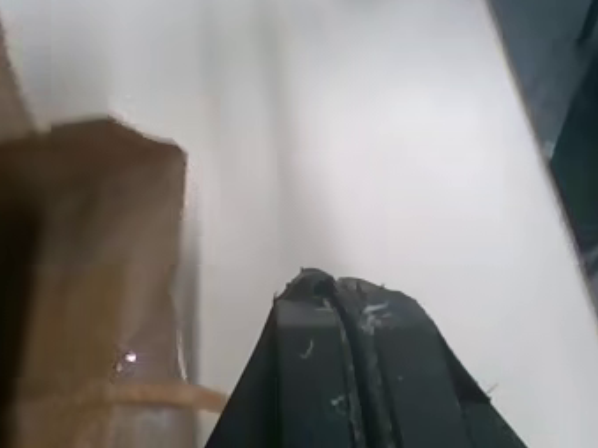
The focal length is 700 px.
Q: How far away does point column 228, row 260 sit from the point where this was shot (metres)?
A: 0.207 metres
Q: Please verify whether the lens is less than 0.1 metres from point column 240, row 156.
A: No
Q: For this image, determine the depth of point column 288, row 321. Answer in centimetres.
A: 7.7 centimetres
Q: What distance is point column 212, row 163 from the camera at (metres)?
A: 0.230 metres
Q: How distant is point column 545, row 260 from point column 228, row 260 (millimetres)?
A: 89 millimetres
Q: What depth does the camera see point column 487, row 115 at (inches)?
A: 8.8 inches
